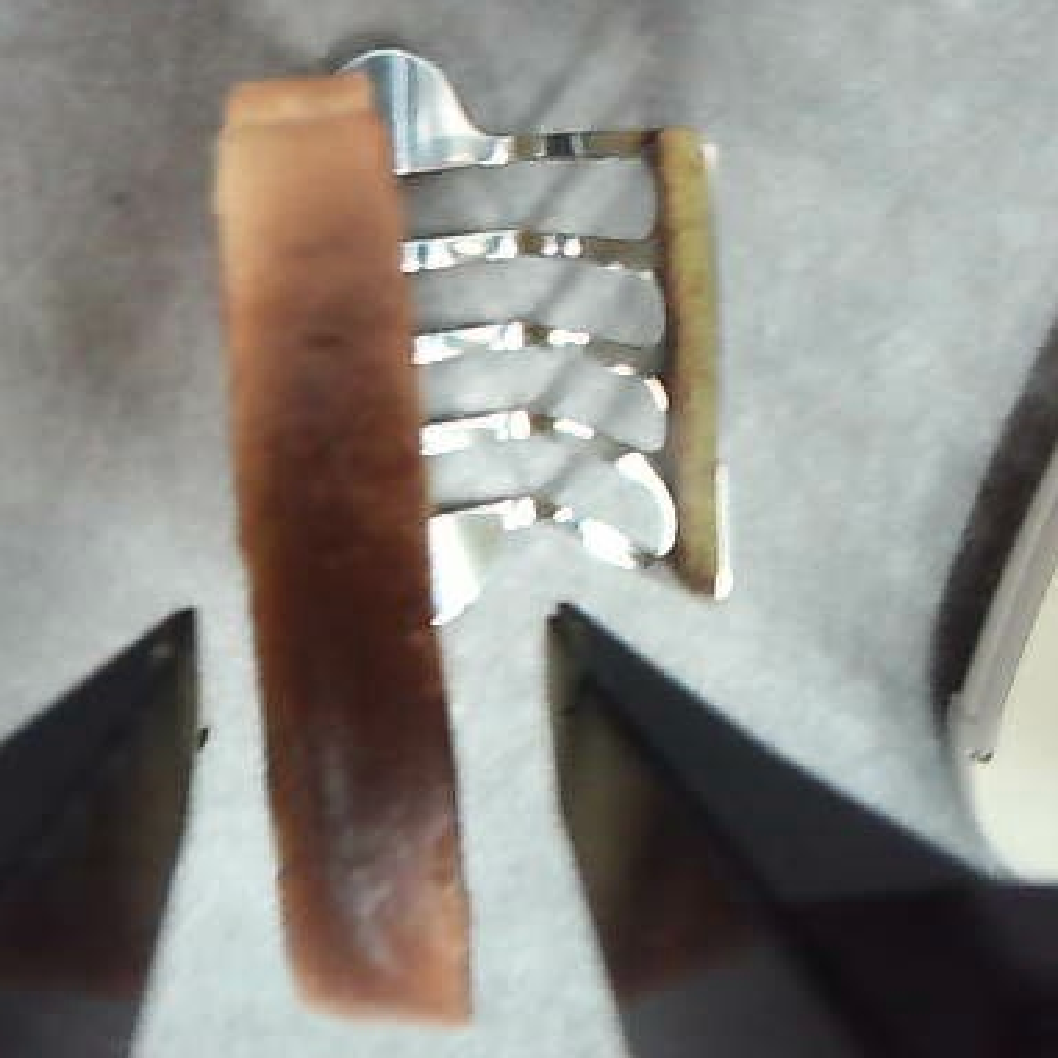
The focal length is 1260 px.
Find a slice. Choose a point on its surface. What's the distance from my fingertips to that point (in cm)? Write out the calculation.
Where the fingertips would meet: pixel (372, 648), depth ≈ 13.3 cm
Slice: pixel (326, 404), depth ≈ 10.7 cm
Forward = object depth - fingertip depth = 10.7 - 13.3 = -2.6 cm
Right of the fingertips ≈ -0.4 cm
Down from the fingertips ≈ -2.6 cm
Straight-line distance = √(forward² + right² + down²) = √((-2.6)² + (-0.4)² + (-2.6)²) = 3.7 cm
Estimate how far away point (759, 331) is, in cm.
28.1
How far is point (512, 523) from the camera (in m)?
0.273
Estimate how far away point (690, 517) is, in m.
0.243
